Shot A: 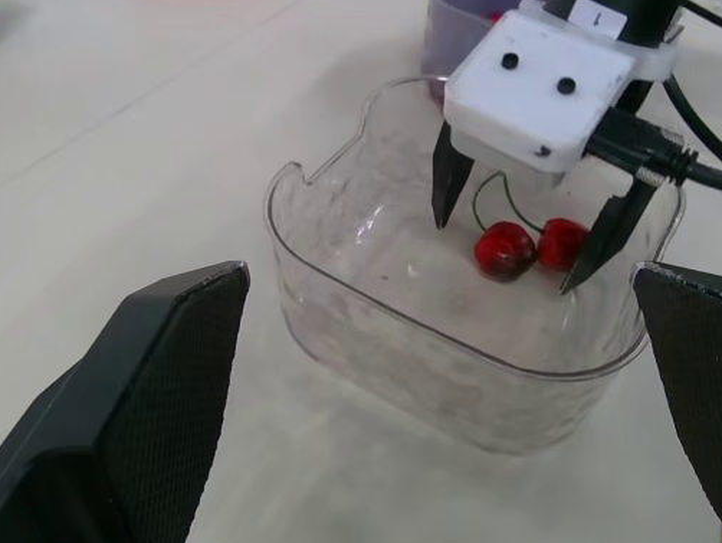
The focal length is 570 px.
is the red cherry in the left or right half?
right
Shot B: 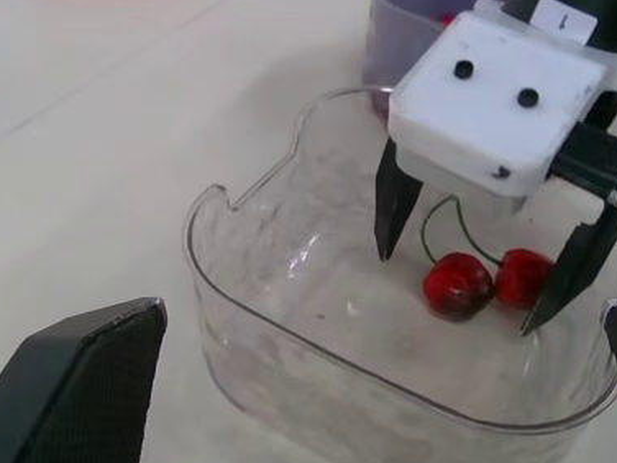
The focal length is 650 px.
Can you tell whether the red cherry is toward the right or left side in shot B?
right
